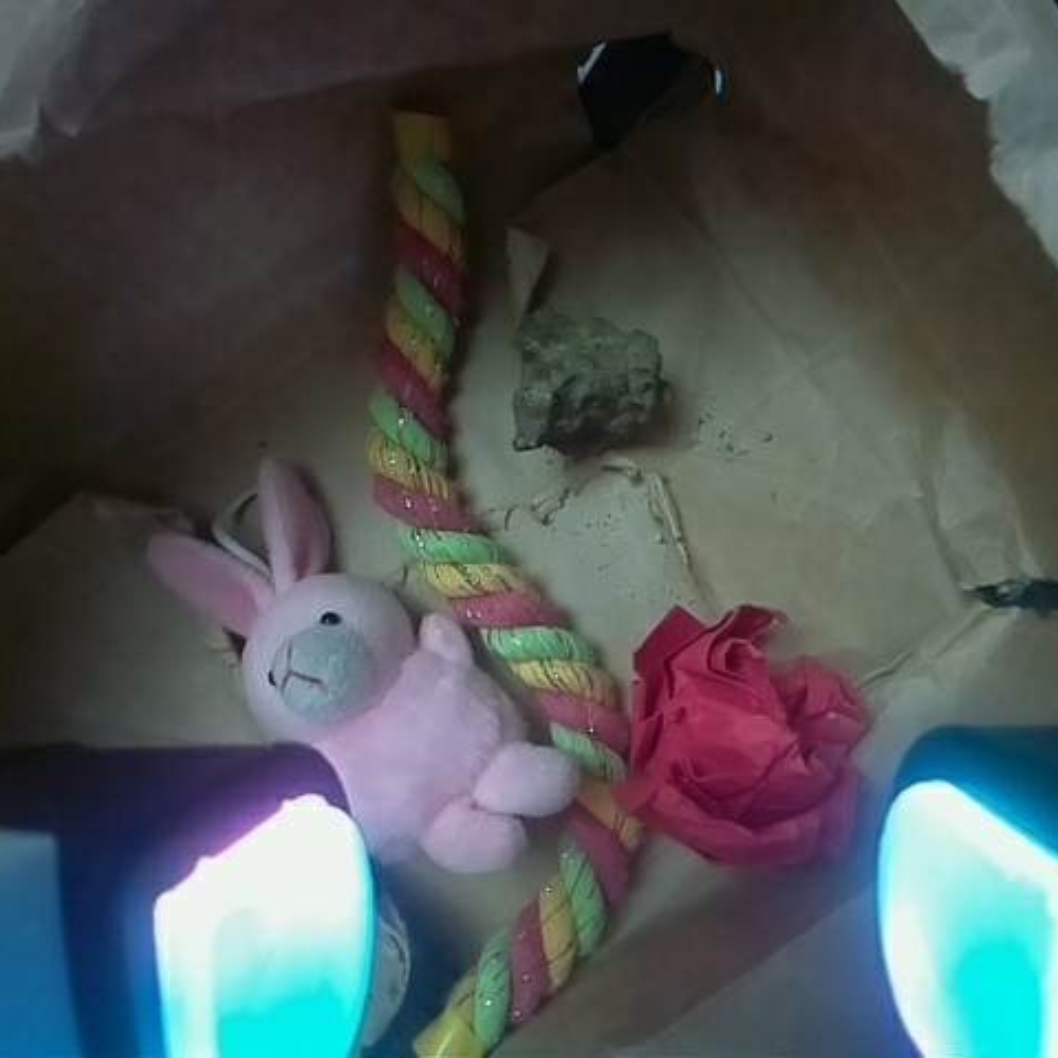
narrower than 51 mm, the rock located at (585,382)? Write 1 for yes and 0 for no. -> 1
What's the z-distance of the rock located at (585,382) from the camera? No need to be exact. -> The depth is 0.16 m.
